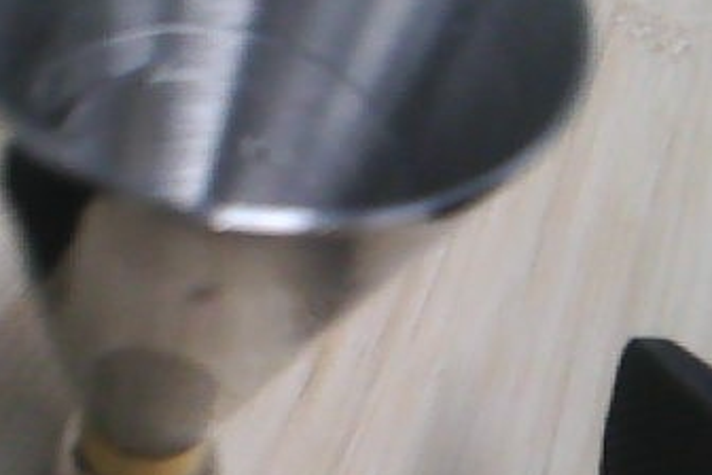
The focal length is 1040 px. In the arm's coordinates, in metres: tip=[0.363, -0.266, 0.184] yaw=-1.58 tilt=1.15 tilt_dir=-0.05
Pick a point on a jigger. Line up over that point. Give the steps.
Jigger: pixel (251, 30)
Spot straight below the gripper: (252, 403)
Offset right in the picture ≈ -0.006 m
Offset up in the picture ≈ 0.012 m
Picture right, in the arm's axes = (cos(yaw), sin(yaw)) = (cos(-1.58), sin(-1.58)) = (-0.009, -1.000)
Picture up, in the arm's axes = (-sin(yaw), cos(yaw)) = (1.000, -0.009)
Move = offset right · picture right + offset up · picture up = -0.006 · (-0.009, -1.000) + 0.012 · (1.000, -0.009) = (0.012, 0.006) m
Target = tip + move = (0.363, -0.266) + (0.012, 0.006) = (0.375, -0.260) m
Length of the move = √(0.012² + 0.006²) = 0.013 m
Lined up before the move (within 0.02 m)? 0.013 < 0.02, so yes
